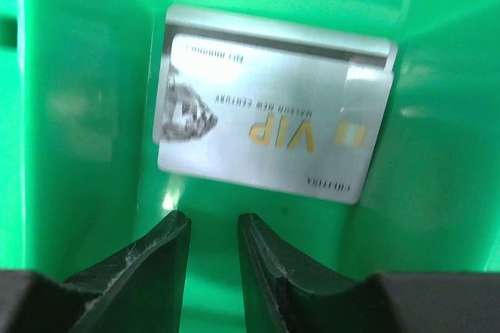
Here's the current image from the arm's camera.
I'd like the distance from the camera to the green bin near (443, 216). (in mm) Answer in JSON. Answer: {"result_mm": 92}
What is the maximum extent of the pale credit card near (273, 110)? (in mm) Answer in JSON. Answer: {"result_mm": 86}
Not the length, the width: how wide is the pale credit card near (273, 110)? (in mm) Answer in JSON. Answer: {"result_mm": 55}
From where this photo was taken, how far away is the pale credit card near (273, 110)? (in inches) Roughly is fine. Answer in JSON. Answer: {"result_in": 5}
